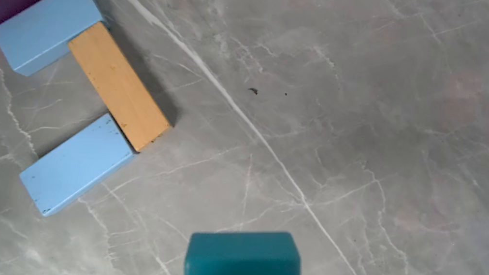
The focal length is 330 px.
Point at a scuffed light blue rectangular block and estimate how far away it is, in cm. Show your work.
Position in the image: (32, 37)
Edge pixels: (5, 55), (94, 2)
Size in the image = sqrt((94 - 5)^2 + (55 - 2)^2) = 104 px
Physical size: about 6.2 cm
Distance = focal length * physical size / size in the image = 330 * 6.2 / 104 = 19.7 cm
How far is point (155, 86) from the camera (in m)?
0.21
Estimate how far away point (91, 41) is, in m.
0.20
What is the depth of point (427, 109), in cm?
22.1
